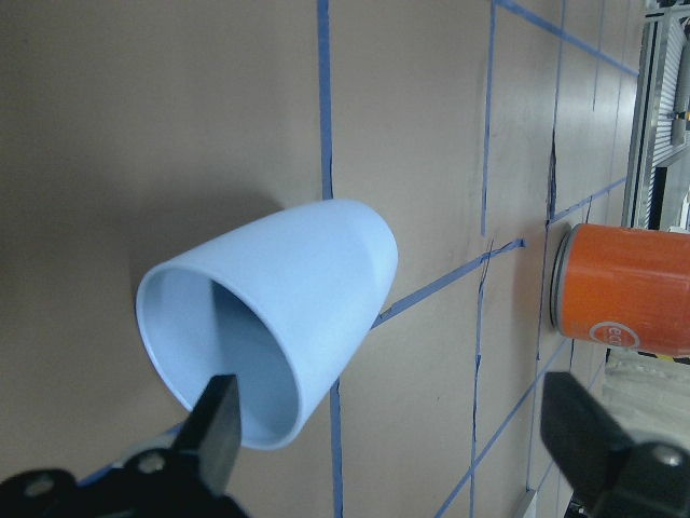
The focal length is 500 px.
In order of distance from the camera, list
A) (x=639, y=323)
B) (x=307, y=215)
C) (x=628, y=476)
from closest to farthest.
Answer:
(x=628, y=476)
(x=307, y=215)
(x=639, y=323)

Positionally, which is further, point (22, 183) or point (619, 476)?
point (22, 183)

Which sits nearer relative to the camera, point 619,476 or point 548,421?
point 619,476

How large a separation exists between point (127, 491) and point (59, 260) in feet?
0.370

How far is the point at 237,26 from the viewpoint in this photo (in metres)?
0.223

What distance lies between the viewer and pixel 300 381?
0.549 feet

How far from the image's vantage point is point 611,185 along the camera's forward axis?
3.456 feet

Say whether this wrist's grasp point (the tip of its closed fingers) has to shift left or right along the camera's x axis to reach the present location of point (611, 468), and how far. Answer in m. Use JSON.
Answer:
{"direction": "right", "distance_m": 0.043}

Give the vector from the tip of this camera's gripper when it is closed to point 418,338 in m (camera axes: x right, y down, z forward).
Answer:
(0.042, 0.027, 0.251)

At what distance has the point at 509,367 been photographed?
62.6 cm

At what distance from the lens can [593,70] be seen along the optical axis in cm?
78.5

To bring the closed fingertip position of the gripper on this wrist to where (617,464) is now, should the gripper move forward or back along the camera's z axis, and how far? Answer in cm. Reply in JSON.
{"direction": "back", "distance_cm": 5.5}

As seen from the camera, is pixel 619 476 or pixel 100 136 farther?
pixel 100 136

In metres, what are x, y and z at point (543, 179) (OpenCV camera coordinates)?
(0.243, -0.099, 0.644)

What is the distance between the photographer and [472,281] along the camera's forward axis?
1.603 feet

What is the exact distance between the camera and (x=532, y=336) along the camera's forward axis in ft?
2.282

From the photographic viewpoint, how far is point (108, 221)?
188 mm

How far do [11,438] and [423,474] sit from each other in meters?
0.360

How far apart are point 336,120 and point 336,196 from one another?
0.044m

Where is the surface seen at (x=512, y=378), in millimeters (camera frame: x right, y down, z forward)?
(204, 155, 646)

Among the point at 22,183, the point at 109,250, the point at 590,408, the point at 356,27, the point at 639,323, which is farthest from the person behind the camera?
the point at 639,323

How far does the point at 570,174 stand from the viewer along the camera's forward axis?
75.5cm

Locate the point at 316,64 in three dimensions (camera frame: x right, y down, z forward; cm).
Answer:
(-2.0, -10.3, 26.8)

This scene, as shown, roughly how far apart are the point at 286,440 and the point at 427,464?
31.9cm

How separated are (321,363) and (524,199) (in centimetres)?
47.1

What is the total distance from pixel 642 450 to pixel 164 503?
0.091 meters

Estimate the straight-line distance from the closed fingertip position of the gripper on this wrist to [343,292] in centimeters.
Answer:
4.7
